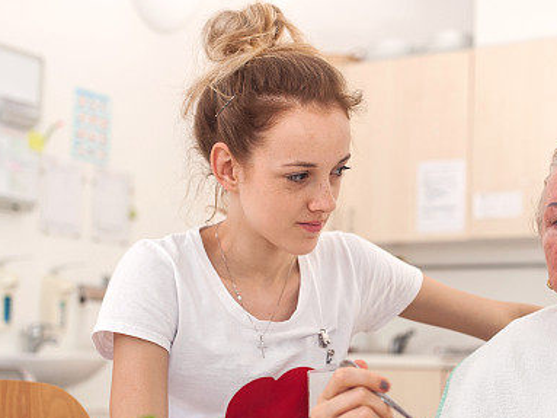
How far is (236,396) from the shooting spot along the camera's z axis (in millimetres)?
1741

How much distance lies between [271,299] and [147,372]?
33cm

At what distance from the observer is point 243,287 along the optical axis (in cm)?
184

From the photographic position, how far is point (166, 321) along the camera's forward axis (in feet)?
5.54

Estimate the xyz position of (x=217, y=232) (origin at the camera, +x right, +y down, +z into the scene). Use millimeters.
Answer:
(-120, 47, 1924)

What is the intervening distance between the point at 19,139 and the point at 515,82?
2245mm

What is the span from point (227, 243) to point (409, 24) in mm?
3822

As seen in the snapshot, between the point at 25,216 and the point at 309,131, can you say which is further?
the point at 25,216

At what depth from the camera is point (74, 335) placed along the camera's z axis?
436 centimetres

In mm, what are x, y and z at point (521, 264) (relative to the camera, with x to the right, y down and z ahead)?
(1211, 273, 4718)

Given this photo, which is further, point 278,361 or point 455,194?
point 455,194

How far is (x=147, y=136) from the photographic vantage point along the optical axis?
4854 millimetres

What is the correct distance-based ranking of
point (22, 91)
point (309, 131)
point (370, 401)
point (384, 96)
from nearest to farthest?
point (370, 401) → point (309, 131) → point (22, 91) → point (384, 96)

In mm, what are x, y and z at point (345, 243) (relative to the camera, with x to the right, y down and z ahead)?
(142, 74, 2040)

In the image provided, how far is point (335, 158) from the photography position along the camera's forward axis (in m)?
1.77

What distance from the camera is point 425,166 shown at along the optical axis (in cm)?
474

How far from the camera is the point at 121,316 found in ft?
5.31

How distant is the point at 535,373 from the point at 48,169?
9.95 ft

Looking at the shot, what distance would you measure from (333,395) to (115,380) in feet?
1.83

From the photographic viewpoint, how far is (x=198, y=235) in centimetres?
187

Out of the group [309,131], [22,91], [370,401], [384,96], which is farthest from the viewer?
[384,96]

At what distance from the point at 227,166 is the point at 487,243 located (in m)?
3.03

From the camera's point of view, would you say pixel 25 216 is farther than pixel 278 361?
Yes
